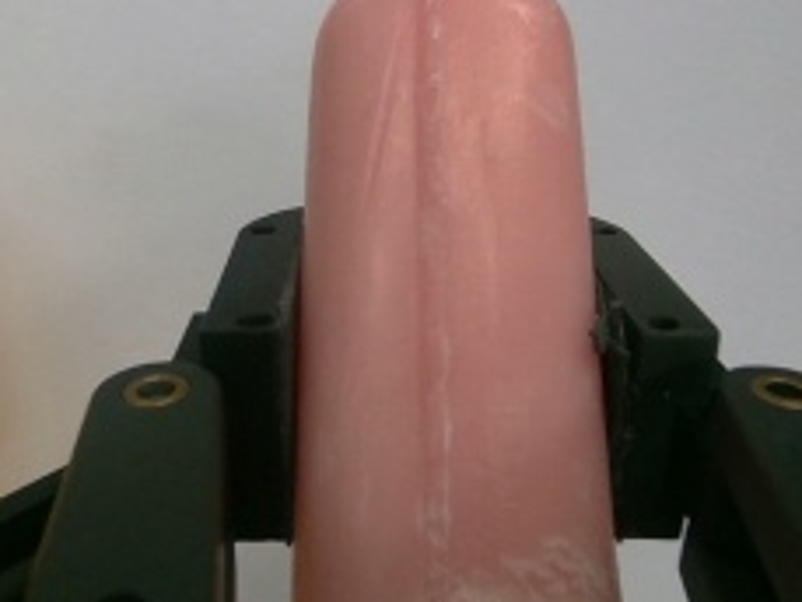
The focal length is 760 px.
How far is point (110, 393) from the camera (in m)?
0.07
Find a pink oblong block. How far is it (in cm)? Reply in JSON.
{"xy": [457, 596], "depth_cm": 7.1}
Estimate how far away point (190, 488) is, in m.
0.06
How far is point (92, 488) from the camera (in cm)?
6.2
